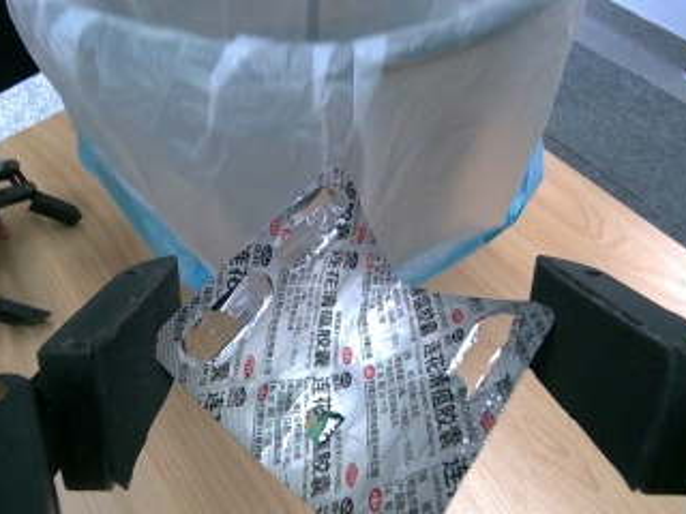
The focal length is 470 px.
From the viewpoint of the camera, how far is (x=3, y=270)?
1.279 feet

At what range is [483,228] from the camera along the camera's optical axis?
264mm

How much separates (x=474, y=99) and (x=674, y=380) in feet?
0.383

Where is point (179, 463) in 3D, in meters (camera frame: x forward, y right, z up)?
(0.317, -0.115, -0.145)

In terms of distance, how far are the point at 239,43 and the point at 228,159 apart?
0.031 m

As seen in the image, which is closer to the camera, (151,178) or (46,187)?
(151,178)

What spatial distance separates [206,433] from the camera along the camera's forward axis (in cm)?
32.8

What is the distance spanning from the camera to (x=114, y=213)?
424 millimetres

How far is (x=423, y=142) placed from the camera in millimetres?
171

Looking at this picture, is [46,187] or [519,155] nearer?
[519,155]

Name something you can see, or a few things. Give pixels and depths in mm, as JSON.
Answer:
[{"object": "silver blister pack", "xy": [374, 418], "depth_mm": 83}]

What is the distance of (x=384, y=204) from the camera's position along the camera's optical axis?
193 millimetres

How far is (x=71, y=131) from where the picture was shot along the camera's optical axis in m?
0.476

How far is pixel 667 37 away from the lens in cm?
139.9

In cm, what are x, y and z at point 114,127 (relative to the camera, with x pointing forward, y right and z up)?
(14.4, -7.3, 4.2)

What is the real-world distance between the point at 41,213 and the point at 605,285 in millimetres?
443

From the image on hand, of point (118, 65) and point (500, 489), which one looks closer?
point (118, 65)

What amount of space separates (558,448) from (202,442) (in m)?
0.249
